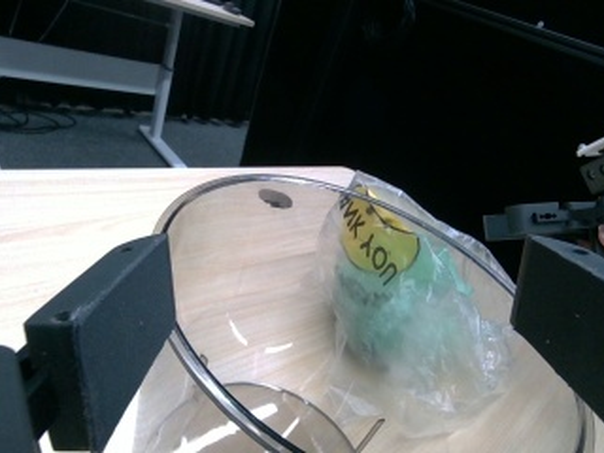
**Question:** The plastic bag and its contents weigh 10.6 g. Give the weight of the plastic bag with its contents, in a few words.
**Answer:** 10.6 g

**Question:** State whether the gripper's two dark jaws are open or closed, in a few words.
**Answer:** They are open.

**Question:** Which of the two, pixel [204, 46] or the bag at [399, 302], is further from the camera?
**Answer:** That would be pixel [204, 46].

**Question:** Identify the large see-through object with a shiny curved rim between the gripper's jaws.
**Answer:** It is a clear, transparent container.

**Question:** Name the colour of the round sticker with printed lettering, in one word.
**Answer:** Yellow

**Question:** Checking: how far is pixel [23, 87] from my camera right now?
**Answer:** Roughly 6.4 ft from the viewpoint.

